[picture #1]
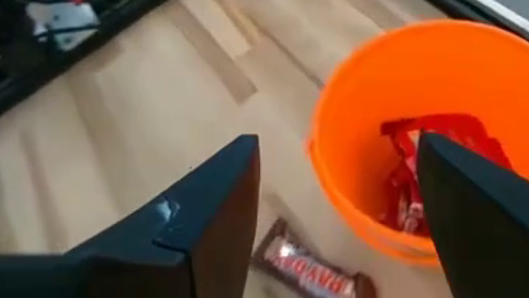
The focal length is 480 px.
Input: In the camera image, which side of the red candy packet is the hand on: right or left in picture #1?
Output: Left
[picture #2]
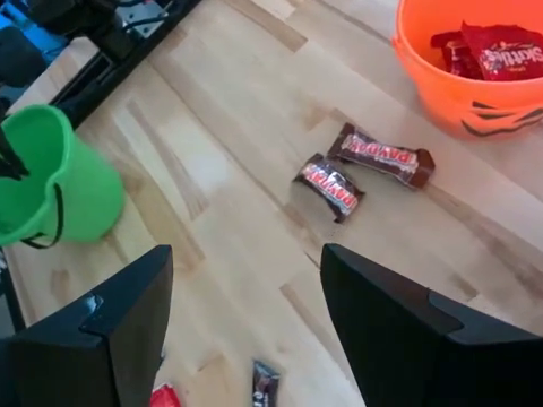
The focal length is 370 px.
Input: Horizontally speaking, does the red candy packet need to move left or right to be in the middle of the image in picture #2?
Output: Left
